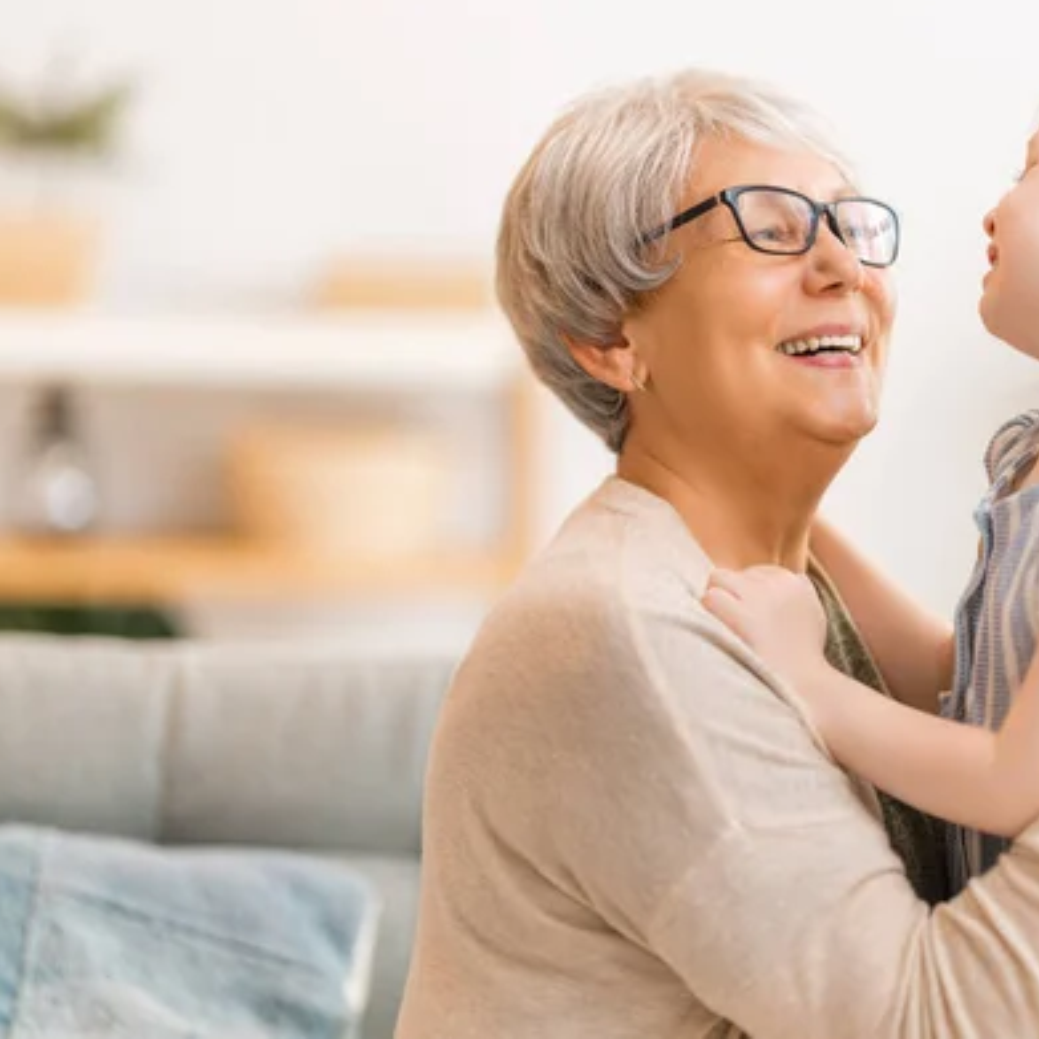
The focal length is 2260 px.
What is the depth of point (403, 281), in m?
4.348
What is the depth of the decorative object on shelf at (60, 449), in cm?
445.3
